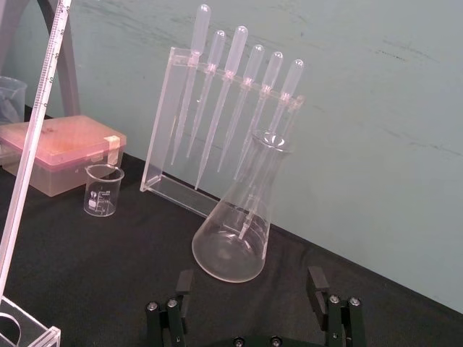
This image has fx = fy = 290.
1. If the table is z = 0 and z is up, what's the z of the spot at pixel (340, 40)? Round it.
28 cm
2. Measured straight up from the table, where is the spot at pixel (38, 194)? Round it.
0 cm
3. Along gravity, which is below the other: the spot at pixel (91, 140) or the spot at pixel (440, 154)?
The spot at pixel (91, 140)
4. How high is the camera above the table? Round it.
23 cm
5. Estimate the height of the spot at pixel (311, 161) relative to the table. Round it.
4 cm
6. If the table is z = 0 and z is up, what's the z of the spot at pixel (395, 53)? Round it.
29 cm
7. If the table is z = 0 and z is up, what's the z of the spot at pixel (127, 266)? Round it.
0 cm
